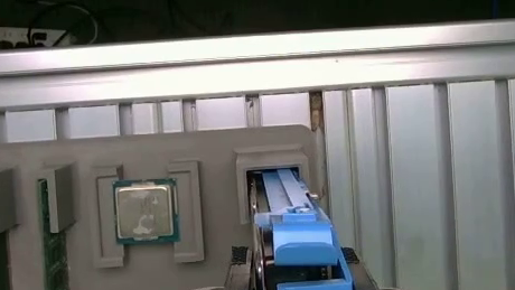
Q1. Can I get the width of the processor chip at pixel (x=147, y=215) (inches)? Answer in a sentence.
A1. The true width of the processor chip at pixel (x=147, y=215) is 1.4 inches.

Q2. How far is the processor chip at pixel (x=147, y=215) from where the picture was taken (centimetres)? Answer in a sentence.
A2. The camera is separated from the processor chip at pixel (x=147, y=215) by 25.6 centimetres.

